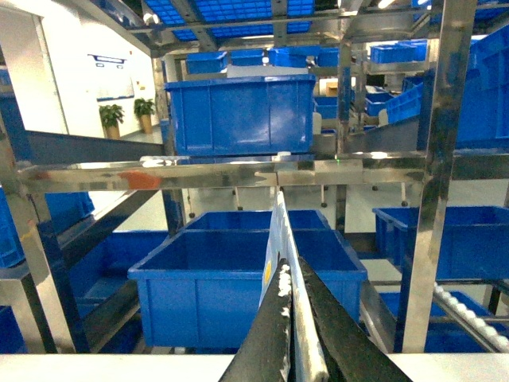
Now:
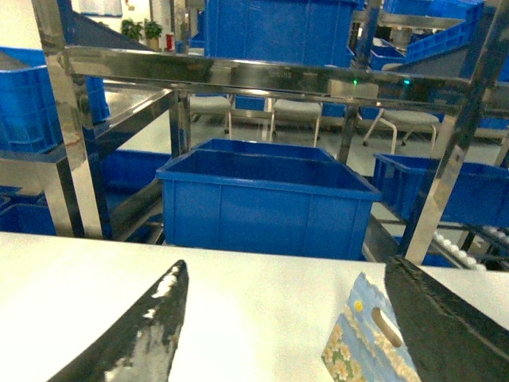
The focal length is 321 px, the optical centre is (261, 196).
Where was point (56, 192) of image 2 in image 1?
[23, 308]
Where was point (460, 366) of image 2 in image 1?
on the gripper
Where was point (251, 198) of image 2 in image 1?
[228, 290]
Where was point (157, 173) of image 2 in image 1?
[129, 273]
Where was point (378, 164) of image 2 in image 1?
[378, 220]
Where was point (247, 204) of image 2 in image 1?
[225, 297]
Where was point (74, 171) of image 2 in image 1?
[39, 285]
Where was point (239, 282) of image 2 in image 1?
out of view
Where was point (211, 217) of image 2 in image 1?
[190, 314]
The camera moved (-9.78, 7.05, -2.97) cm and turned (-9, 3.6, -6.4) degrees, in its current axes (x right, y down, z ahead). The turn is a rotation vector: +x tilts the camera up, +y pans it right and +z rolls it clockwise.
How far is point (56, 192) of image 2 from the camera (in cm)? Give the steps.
Match in image 1: (23, 308)
Lens distortion: small
Without the rotation = (23, 308) rotated by (9, -3.6, 6.4) degrees = (-9, 230)
Shift in x = -9 - 56 = -65 px
Pixels from centre = -9 - 261 = -270 px
Depth = (focal length * move right - pixels from centre * move ahead) / shift = (321 * (-9.78) - (-270) * (-2.97)) / (-65) = (-3139.38 - 801.9) / (-65) = -3941.28 / (-65) = 60.6 cm
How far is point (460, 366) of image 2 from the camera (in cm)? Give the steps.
Match in image 1: it moves with the camera, so can't triangulate
Depth ≈ 7.2 cm
